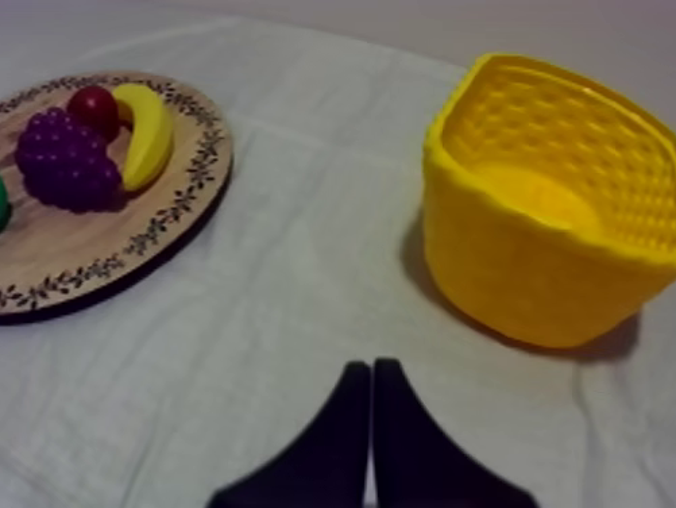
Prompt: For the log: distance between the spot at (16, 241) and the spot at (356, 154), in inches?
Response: 11.0 inches

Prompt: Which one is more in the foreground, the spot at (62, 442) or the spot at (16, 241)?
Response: The spot at (62, 442)

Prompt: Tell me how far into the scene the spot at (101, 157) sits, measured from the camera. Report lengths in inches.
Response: 13.5 inches

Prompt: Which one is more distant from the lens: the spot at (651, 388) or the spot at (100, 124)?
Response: The spot at (100, 124)

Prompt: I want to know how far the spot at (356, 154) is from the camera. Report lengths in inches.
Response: 17.1 inches

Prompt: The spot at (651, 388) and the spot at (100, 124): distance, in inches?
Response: 18.3 inches

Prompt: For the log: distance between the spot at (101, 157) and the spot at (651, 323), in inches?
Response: 16.5 inches

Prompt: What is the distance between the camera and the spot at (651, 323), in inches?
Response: 13.4 inches

